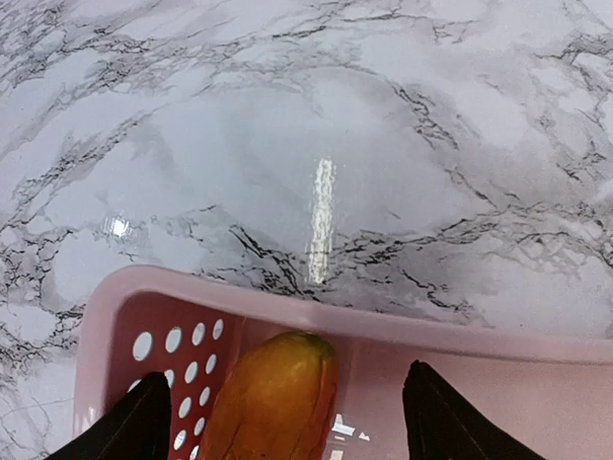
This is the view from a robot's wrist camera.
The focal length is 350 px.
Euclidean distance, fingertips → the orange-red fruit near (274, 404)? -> Close to 1.4 centimeters.
